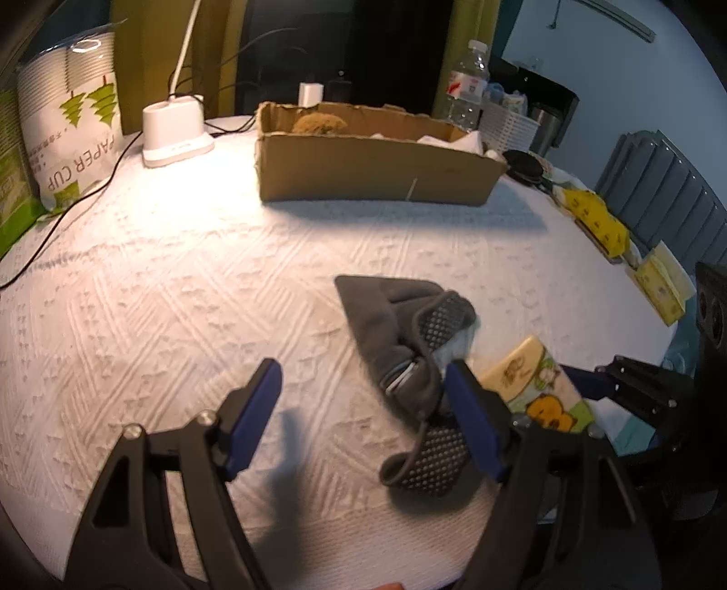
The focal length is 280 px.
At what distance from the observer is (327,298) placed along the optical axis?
0.18 meters

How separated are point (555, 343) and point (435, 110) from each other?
40.60 inches

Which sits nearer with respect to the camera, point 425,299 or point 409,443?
point 409,443

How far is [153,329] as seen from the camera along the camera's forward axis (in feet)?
0.43

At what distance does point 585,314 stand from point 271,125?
0.40 m

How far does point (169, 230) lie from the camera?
0.615 ft

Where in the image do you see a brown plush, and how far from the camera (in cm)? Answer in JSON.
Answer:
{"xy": [317, 122], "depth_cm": 26.4}

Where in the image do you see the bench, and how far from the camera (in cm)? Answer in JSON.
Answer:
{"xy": [181, 282], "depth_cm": 15.9}

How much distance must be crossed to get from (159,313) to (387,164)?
21.5 centimetres

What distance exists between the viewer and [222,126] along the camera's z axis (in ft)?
1.15

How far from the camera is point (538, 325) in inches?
7.63

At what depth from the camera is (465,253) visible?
237 mm

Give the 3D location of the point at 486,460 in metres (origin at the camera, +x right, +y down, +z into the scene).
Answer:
(0.039, 0.052, 0.068)

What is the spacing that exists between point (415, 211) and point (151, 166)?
33.0cm

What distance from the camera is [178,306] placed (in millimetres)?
147

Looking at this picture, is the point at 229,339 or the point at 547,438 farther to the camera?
the point at 229,339

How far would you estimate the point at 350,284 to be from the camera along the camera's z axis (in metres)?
0.16

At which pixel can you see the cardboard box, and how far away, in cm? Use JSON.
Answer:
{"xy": [376, 167], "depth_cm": 23.0}

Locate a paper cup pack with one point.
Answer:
(73, 135)

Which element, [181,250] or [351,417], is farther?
[181,250]

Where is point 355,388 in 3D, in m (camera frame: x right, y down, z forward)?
(-0.003, 0.050, 0.139)
